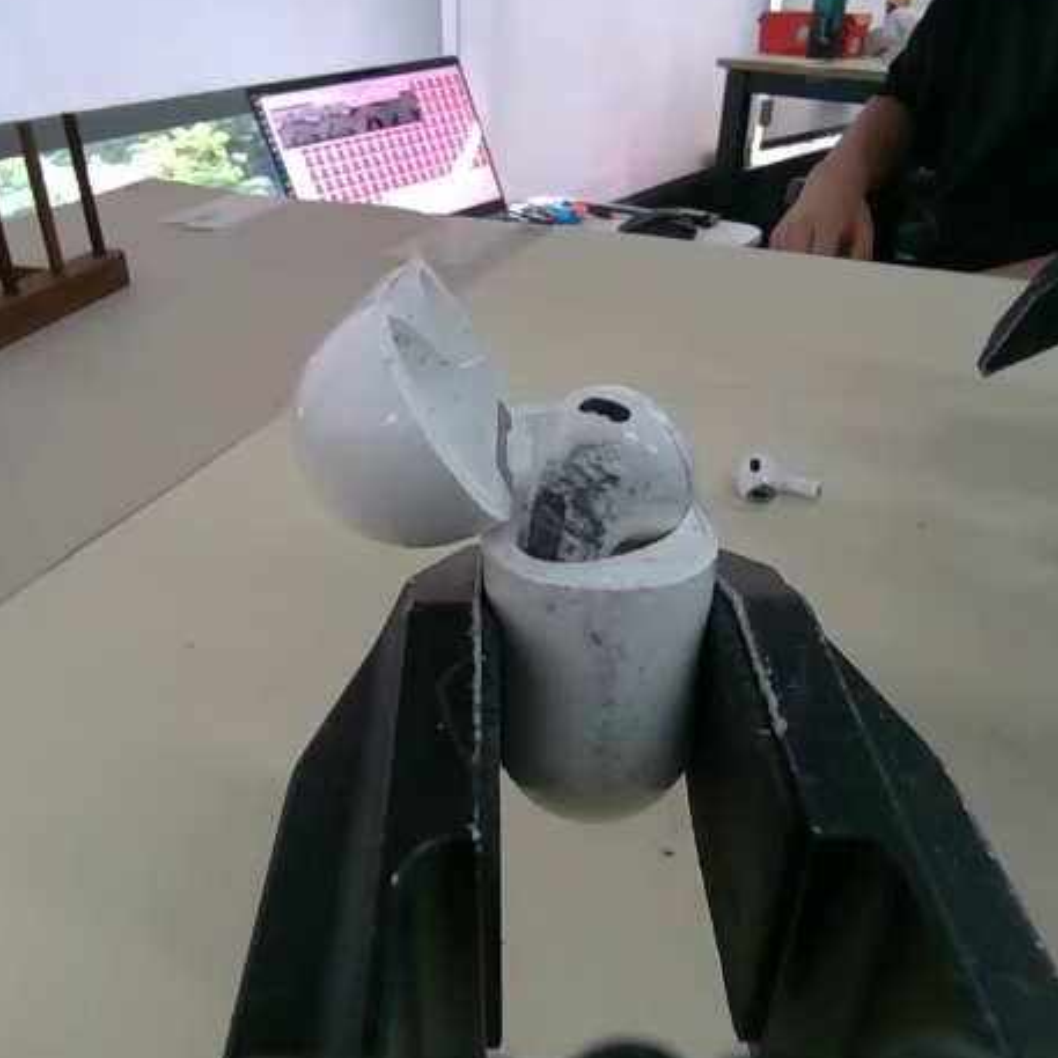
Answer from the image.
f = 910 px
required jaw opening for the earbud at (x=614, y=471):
1.4 centimeters.
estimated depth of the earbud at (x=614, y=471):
7.6 centimeters.
